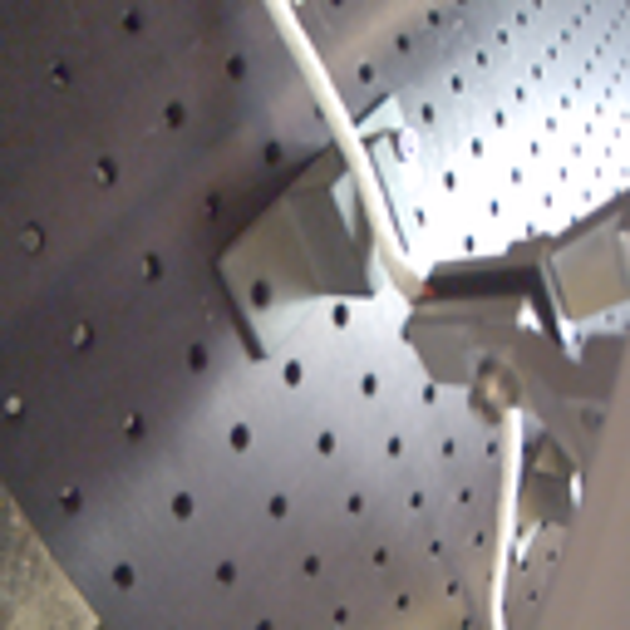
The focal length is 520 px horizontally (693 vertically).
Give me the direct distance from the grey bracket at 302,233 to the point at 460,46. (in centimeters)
11.5 centimetres
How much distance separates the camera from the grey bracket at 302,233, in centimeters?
16.7 centimetres
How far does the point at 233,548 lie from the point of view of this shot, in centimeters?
16.3 centimetres
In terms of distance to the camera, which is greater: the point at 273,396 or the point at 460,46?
the point at 460,46
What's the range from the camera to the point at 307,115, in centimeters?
17.3 centimetres
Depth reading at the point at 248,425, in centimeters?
16.5 centimetres
